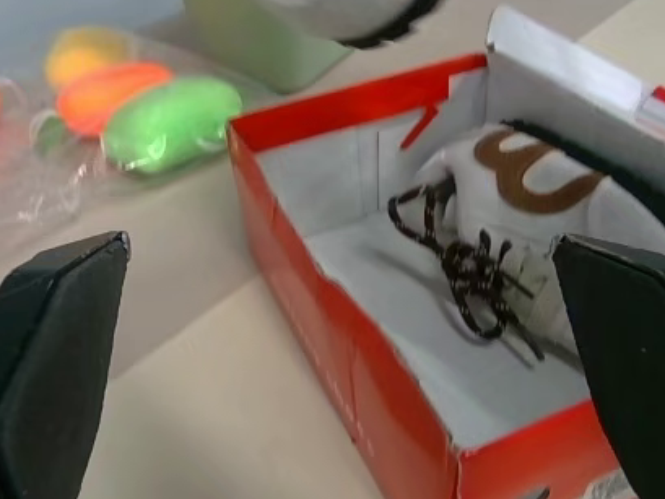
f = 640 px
(1) Estimate the distance between the camera and the spot at pixel (628, 350). Report lengths in cm.
Solution: 8.4 centimetres
(2) How far into the scene is the spot at pixel (325, 290), counting from the camera? Report lengths in cm.
Solution: 23.1 centimetres
(3) Which of the spot at pixel (347, 324) and the spot at pixel (571, 171) is at the front, depth-wise?
Solution: The spot at pixel (347, 324)
